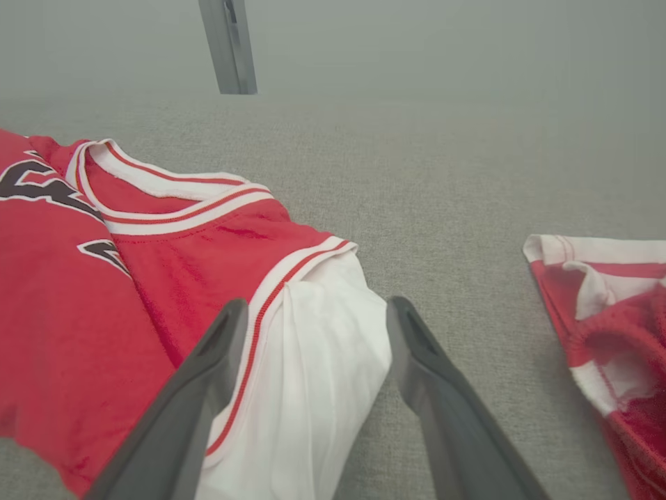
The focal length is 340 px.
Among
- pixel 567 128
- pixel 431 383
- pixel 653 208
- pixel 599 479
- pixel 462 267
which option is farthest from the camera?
pixel 567 128

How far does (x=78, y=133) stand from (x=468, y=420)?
1.191ft

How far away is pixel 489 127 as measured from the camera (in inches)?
12.30

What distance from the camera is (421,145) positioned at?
11.18 inches

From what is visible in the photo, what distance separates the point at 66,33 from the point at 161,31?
18.6 cm

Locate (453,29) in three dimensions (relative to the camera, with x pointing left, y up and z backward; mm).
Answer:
(-178, 328, -544)

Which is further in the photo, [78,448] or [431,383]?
[78,448]

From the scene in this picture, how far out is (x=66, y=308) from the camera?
13.2 centimetres

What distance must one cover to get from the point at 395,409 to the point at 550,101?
0.640m

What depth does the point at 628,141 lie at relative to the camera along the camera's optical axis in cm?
31.7

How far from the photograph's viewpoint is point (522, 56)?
0.556 metres

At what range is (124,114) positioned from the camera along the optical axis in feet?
1.053

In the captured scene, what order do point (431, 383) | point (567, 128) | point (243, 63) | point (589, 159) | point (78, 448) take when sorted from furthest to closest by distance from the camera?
1. point (243, 63)
2. point (567, 128)
3. point (589, 159)
4. point (78, 448)
5. point (431, 383)

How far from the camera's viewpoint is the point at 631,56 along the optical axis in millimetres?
531

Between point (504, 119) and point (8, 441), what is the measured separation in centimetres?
40.4

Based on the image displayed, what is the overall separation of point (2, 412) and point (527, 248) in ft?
0.836

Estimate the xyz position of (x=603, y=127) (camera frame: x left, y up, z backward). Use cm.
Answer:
(-24.8, 11.2, -33.2)

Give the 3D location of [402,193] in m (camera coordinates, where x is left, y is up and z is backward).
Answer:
(-0.046, 0.037, -0.236)

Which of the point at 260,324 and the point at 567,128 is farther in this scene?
the point at 567,128

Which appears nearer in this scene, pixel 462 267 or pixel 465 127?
pixel 462 267

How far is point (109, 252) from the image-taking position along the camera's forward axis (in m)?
0.161

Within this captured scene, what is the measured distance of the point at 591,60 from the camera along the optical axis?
545mm
